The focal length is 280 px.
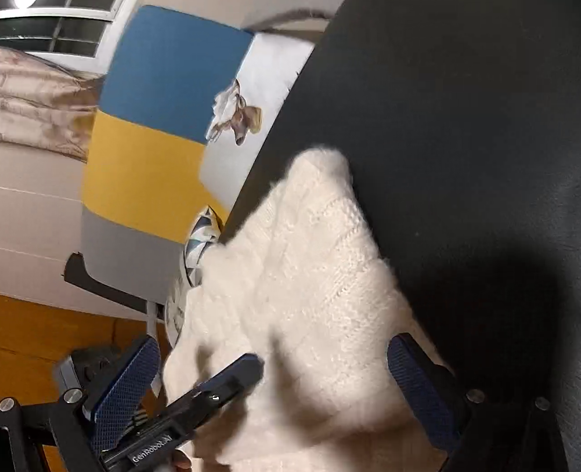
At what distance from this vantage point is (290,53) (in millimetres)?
501

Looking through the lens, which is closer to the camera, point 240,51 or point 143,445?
point 143,445

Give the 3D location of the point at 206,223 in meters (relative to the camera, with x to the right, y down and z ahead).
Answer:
(-0.269, -0.043, 0.864)

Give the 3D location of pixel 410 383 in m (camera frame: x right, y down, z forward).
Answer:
(0.044, 0.051, 0.082)

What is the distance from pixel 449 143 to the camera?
0.11 meters

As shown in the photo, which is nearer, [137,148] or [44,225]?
[137,148]

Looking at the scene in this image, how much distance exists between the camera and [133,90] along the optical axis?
2.171 feet

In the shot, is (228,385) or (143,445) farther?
(228,385)

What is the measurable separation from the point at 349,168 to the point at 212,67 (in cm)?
71.8

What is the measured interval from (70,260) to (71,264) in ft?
0.08

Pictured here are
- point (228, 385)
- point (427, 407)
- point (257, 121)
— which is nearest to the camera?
point (427, 407)

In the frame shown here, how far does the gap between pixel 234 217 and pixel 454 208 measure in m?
0.27

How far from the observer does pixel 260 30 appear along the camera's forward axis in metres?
0.58

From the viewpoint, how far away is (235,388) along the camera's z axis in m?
0.17

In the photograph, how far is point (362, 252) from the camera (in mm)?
130

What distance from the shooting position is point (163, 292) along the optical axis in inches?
42.10

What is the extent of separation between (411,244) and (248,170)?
532 millimetres

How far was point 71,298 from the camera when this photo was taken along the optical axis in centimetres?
125.1

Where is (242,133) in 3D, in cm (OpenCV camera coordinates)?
(-10.8, -23.8, 60.4)

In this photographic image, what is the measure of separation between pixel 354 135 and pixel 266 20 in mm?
519

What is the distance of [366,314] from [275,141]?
0.717 feet

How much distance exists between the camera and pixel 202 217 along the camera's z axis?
2.906 feet

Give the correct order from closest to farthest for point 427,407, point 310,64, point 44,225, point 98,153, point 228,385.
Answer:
point 427,407 → point 228,385 → point 310,64 → point 98,153 → point 44,225
